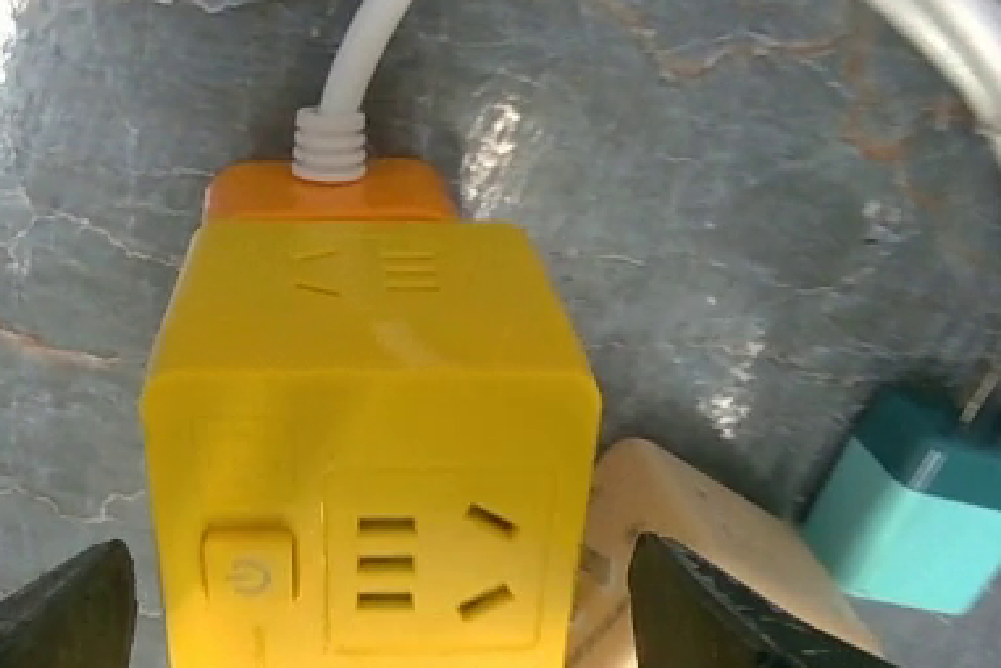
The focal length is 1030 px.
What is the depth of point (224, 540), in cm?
13.7
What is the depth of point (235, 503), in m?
0.136
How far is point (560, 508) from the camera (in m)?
0.140
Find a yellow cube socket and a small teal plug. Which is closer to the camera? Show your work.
Yellow cube socket: at (371, 393), depth ≈ 13.0 cm
Small teal plug: at (934, 493), depth ≈ 22.8 cm
Compare the depths: 13.0 < 22.8
Answer: yellow cube socket
